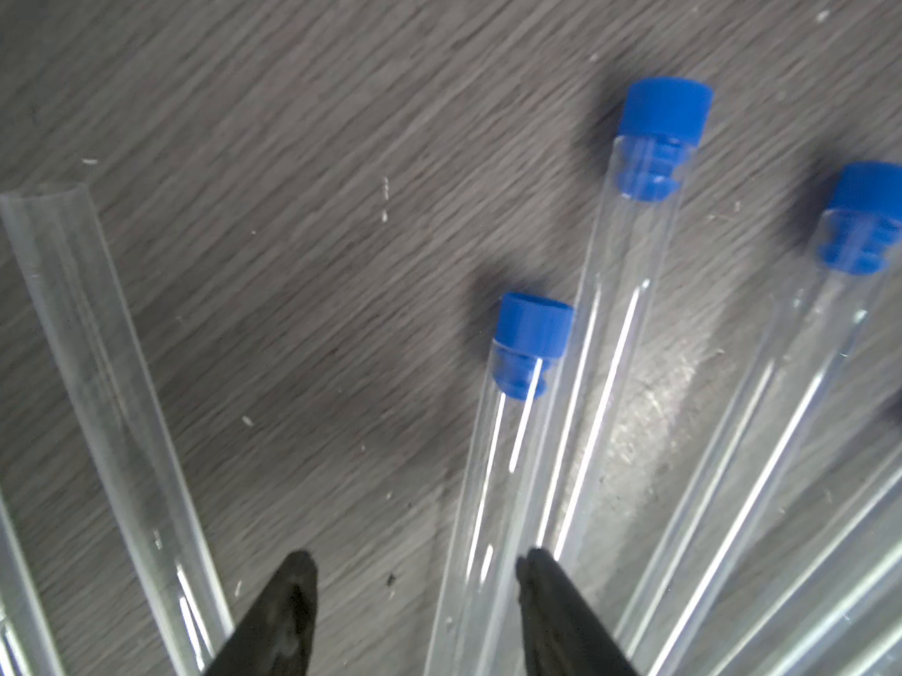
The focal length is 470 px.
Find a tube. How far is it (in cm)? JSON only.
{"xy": [53, 227], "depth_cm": 10.3}
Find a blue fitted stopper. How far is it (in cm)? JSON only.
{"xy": [884, 195], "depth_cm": 9.6}
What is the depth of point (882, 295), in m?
0.112
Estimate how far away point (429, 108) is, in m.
0.101
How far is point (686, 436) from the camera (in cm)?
11.6
